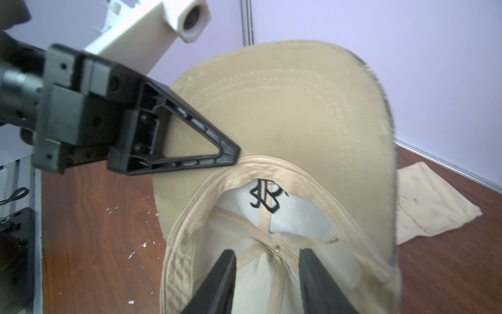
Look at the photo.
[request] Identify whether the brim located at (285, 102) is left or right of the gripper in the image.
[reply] right
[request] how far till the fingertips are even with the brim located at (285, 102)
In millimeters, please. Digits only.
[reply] 62
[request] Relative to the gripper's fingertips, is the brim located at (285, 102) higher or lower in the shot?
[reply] higher
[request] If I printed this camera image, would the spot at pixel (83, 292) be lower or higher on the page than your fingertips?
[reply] lower
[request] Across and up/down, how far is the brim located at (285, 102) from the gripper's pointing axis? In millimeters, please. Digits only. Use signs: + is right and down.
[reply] [17, -65]
